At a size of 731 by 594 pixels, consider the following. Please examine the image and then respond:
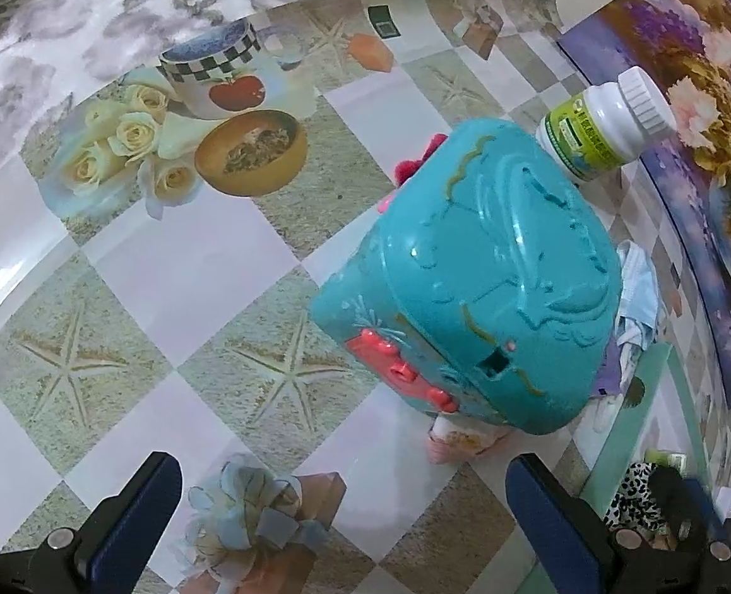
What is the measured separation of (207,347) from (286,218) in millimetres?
63

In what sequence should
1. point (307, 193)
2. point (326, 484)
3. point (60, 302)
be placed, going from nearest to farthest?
point (60, 302) → point (326, 484) → point (307, 193)

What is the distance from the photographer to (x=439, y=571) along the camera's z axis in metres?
0.155

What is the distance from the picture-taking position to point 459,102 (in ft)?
0.741

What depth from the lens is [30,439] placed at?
99mm

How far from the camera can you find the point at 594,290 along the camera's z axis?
0.335 ft

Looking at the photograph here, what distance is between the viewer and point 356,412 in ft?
0.515

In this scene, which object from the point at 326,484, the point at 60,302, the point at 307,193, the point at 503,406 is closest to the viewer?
the point at 503,406

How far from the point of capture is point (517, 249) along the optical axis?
0.298 feet

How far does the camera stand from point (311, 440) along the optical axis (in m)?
0.147

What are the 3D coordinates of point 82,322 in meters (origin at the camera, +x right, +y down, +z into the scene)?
(-0.106, 0.006, 0.117)

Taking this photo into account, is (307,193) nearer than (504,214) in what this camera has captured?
No

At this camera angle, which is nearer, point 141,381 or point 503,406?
point 503,406

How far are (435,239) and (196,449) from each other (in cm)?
11.4

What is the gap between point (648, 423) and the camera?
25.1cm

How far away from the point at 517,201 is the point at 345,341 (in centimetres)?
8.0

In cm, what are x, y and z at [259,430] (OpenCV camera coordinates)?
(-4.1, 5.1, 13.9)

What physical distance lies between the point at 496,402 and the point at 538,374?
0.51 inches

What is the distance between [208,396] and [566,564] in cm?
12.9

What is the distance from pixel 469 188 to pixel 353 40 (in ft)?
0.529

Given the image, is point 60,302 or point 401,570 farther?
point 401,570

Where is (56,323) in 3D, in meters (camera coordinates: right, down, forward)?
(-0.116, 0.006, 0.112)

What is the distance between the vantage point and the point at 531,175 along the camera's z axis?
100 mm
